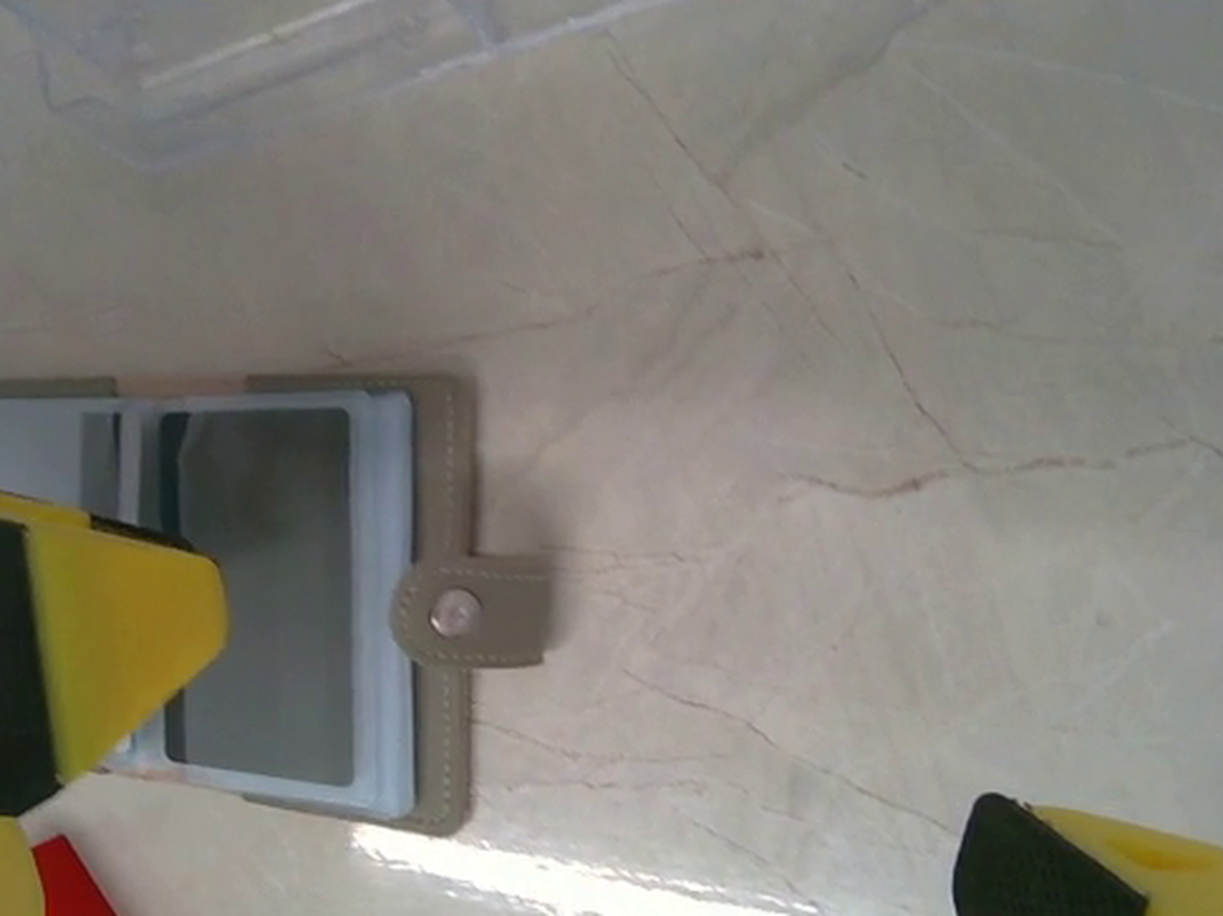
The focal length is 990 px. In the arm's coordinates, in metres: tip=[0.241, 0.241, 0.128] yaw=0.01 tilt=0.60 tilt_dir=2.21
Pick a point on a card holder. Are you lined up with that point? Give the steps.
Card holder: at (467, 611)
Spot straight below the gripper: (719, 671)
Error right in the picture: about -0.044 m
Error up in the picture: about 0.013 m
Picture right, in the arm's axes = (cos(yaw), sin(yaw)) = (cos(0.01), sin(0.01)) = (1.000, 0.010)
Picture up, in the arm's axes = (-sin(yaw), cos(yaw)) = (-0.010, 1.000)
Move = error right * picture right + error up * picture up = -0.044 * (1.000, 0.010) + 0.013 * (-0.010, 1.000) = (-0.044, 0.013) m
New position = tip + move = (0.241, 0.241) + (-0.044, 0.013) = (0.197, 0.254) m
Length of the move = sqrt((-0.044)^2 + 0.013^2) = 0.046 m
Lined up (within 0.02 m)? 0.046 >= 0.02, so no
